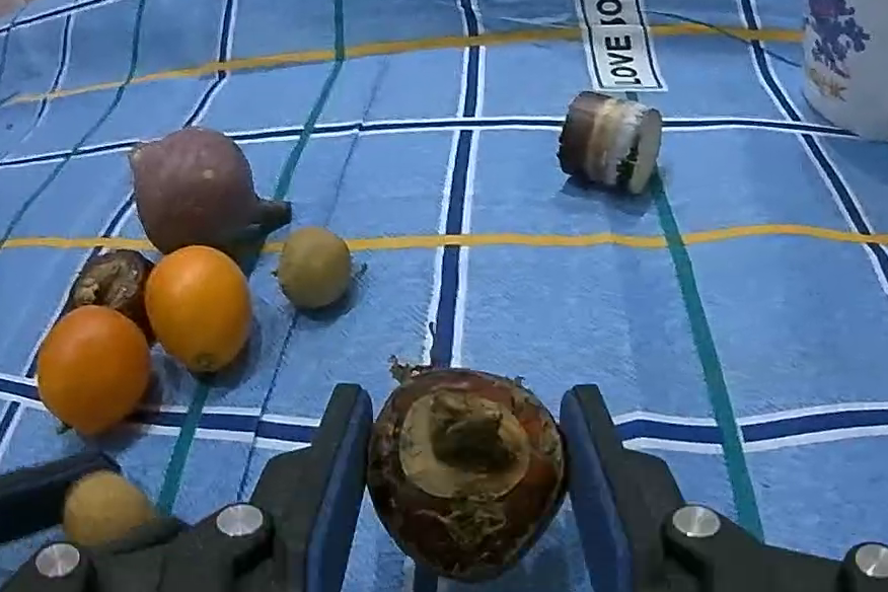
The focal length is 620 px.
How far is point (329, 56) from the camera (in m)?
0.344
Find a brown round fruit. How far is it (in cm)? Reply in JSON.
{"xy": [467, 455], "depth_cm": 10.4}
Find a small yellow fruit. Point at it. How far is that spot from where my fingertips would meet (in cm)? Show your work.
Where the fingertips would meet: at (466, 412), depth ~ 12.9 cm
Small yellow fruit: at (315, 263), depth ~ 19.2 cm
Forward = object depth - fingertip depth = 19.2 - 12.9 = 6.3 cm
Right of the fingertips ~ -4.7 cm
Down from the fingertips ~ -3.0 cm
Distance = sqrt(forward**2 + right**2 + down**2) = sqrt(6.3**2 + (-4.7)**2 + (-3.0)**2) = 8.4 cm
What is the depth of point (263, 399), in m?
0.174
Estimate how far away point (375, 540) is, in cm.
13.8
